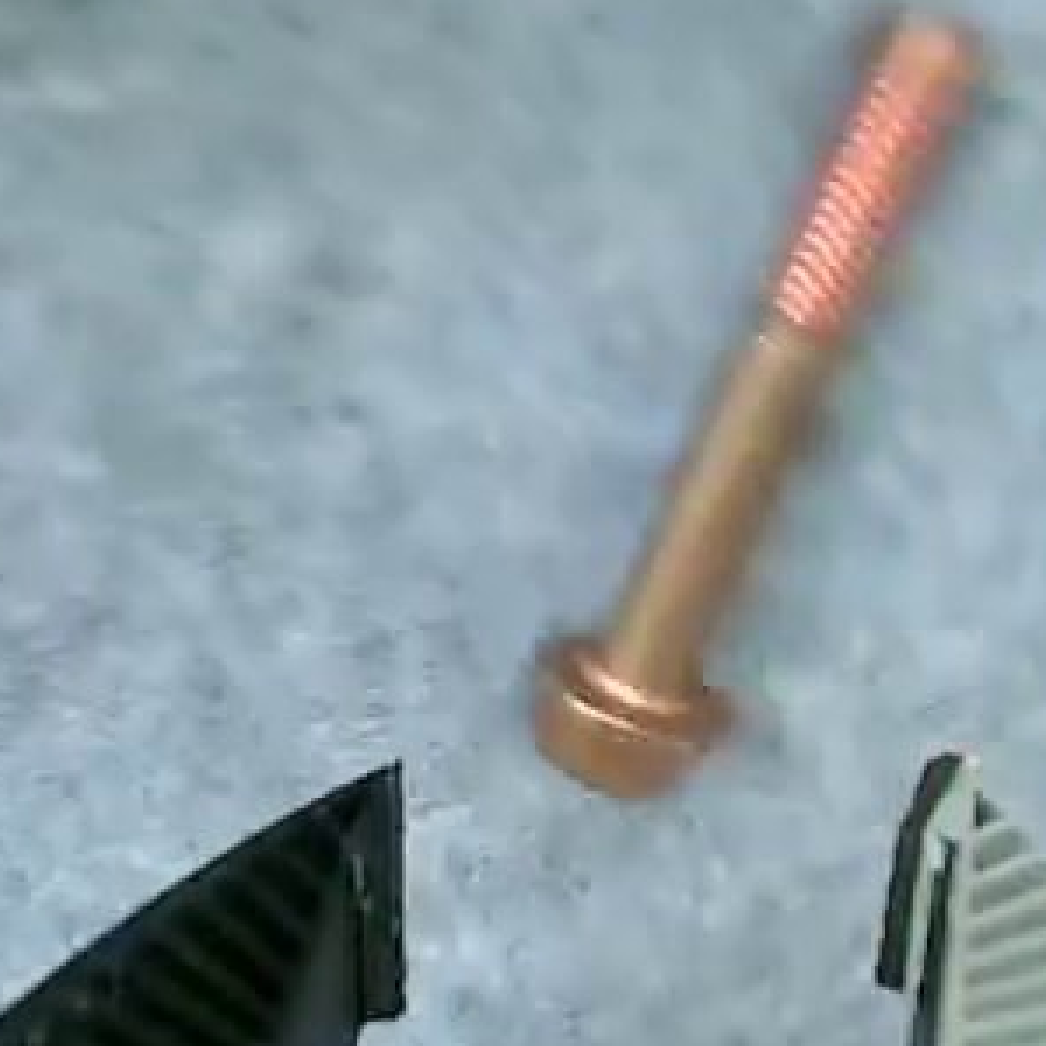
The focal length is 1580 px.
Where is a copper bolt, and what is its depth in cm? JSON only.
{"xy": [757, 418], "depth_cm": 14.4}
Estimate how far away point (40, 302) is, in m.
0.139
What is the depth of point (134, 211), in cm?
13.5
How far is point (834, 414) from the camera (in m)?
0.146
